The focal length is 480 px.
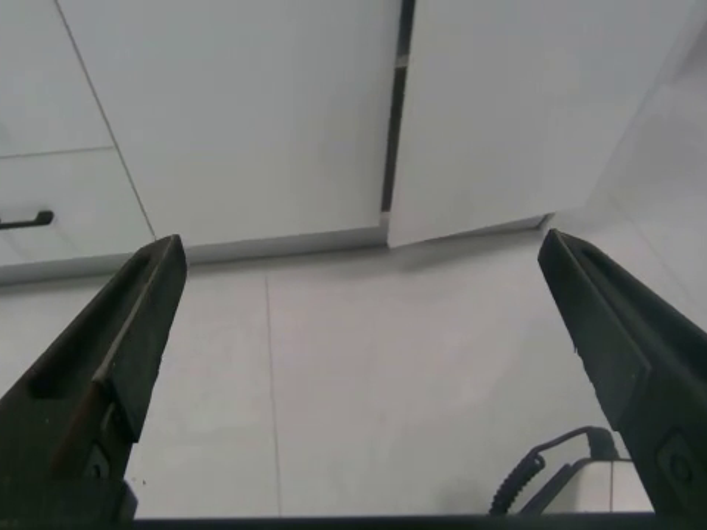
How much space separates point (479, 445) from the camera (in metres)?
0.740

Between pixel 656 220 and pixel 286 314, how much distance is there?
2.661 feet

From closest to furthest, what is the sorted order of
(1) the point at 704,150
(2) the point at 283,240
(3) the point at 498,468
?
(3) the point at 498,468 → (2) the point at 283,240 → (1) the point at 704,150

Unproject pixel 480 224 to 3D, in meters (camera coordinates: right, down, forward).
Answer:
(0.229, -0.073, 0.896)

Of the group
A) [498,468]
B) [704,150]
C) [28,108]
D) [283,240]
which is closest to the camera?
[28,108]

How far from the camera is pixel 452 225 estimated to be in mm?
887

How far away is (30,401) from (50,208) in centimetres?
75.9

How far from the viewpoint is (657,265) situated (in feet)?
3.227

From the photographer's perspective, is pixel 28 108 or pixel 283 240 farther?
pixel 283 240

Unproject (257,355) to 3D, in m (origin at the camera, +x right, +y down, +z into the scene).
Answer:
(-0.165, 0.154, 0.817)

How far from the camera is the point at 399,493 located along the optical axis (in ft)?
2.266

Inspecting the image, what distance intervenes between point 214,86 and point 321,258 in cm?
41.9

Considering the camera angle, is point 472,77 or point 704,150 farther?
point 704,150

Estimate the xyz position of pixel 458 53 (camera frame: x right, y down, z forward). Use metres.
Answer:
(0.134, -0.271, 0.635)

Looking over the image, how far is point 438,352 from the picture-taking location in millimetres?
835

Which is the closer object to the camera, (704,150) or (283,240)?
(283,240)

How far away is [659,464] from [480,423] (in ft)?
2.367

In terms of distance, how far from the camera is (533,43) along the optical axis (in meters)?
0.643

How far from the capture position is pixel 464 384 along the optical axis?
80.2 cm

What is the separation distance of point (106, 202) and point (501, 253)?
2.365 ft

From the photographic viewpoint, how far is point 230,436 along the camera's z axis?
73.1 cm

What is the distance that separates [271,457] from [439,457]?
9.83 inches

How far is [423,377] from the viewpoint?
80.6cm
